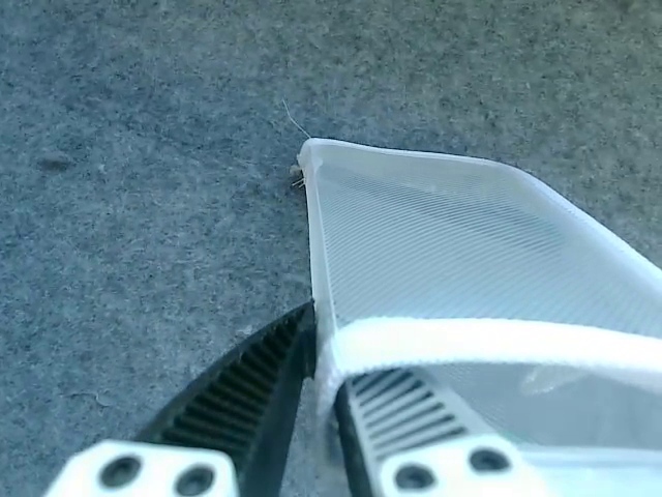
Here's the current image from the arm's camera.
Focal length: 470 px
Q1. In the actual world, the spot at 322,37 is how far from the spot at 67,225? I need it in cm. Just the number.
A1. 19.5

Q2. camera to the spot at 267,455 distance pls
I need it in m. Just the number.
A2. 0.091

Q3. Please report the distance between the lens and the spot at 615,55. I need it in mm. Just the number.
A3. 312

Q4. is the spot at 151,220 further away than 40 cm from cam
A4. No.

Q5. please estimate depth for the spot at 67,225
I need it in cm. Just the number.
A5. 27.7

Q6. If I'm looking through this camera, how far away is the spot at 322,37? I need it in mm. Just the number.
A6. 303

